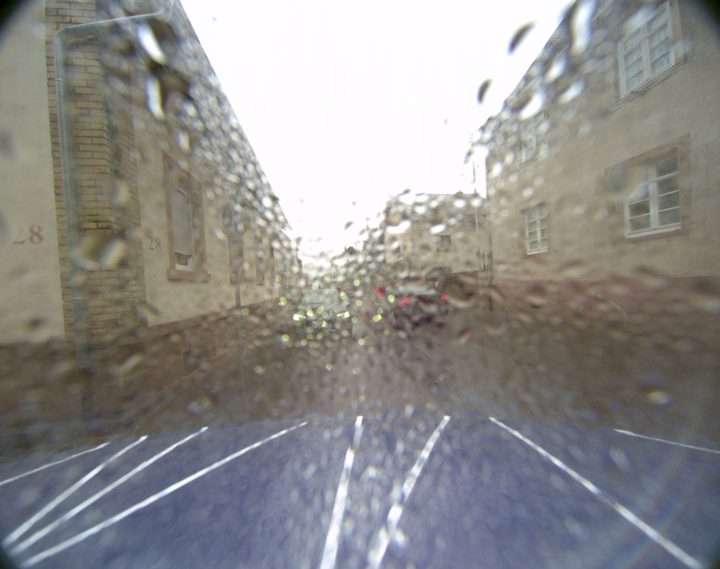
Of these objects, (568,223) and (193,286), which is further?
(568,223)

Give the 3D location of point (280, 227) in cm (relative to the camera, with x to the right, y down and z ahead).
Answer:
(-411, -296, 1350)

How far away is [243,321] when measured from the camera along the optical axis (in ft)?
25.1

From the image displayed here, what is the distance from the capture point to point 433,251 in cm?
2090

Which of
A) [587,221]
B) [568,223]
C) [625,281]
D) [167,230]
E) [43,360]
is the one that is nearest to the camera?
[43,360]

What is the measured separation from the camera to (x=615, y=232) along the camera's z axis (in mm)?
5683

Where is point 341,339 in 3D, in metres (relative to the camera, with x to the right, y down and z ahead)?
(-0.56, 1.66, 7.86)

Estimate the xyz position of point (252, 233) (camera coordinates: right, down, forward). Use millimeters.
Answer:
(-3938, -1865, 9499)

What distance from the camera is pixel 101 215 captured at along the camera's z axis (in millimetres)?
2935

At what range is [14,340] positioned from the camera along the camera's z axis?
2.78 metres

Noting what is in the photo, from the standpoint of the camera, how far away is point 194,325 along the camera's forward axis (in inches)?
187

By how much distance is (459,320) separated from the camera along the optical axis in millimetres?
9699

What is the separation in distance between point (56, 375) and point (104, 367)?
47 centimetres

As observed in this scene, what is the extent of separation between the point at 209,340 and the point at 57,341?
8.69ft

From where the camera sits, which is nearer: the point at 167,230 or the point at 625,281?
the point at 167,230

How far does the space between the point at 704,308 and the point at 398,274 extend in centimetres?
1929

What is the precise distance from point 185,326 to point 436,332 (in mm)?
6384

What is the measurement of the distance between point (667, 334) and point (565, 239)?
9.77 feet

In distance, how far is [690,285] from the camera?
4.48 m

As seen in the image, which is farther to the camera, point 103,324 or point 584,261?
point 584,261

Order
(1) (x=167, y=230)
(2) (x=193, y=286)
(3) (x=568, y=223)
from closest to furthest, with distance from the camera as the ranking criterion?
(1) (x=167, y=230), (2) (x=193, y=286), (3) (x=568, y=223)

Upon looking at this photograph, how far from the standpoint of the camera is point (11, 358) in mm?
2764

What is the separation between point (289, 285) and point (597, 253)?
78.5 feet
